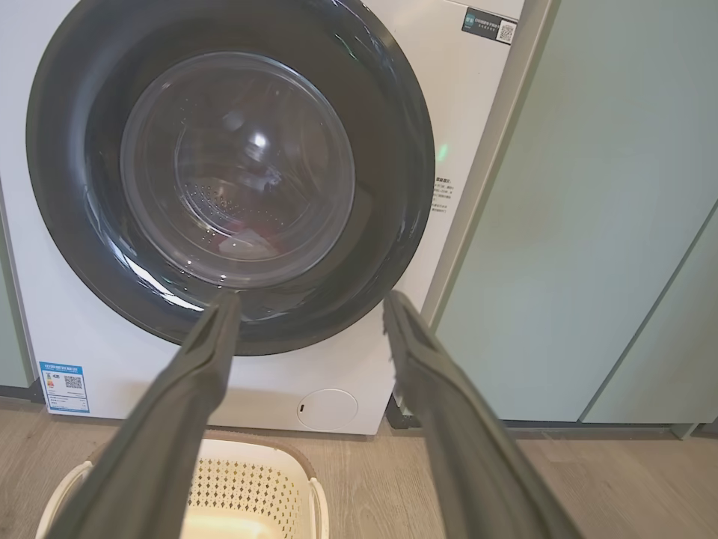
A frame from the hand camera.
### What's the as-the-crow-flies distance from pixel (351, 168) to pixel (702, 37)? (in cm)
50.2 cm

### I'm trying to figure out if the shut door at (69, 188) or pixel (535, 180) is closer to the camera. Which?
The shut door at (69, 188)

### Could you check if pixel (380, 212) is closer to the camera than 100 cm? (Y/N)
Y

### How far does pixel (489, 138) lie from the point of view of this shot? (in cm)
49.3 cm

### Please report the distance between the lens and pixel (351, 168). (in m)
0.475 m

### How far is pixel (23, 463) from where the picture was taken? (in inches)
21.2 in

